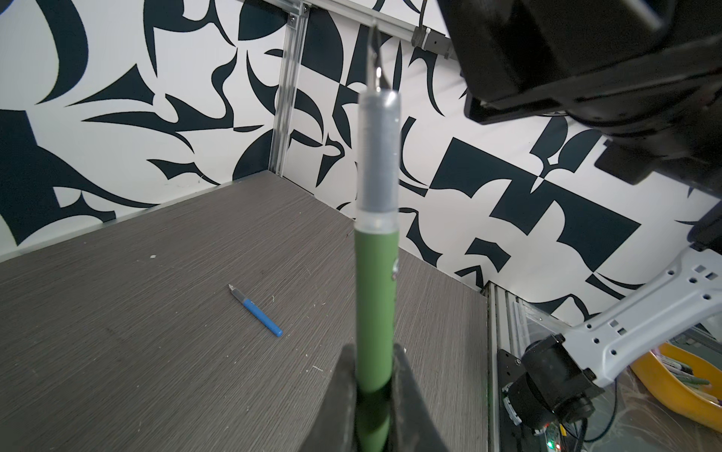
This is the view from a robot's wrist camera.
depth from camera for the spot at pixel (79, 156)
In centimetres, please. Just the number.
40.7
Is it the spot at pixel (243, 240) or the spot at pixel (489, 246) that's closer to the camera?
spot at pixel (243, 240)
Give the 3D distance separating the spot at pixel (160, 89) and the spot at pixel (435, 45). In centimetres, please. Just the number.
54.7
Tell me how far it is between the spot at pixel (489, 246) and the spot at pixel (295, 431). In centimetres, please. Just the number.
56.7
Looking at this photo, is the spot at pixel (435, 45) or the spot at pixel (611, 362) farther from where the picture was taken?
spot at pixel (435, 45)
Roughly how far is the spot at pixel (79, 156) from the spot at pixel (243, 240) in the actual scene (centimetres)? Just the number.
27.3
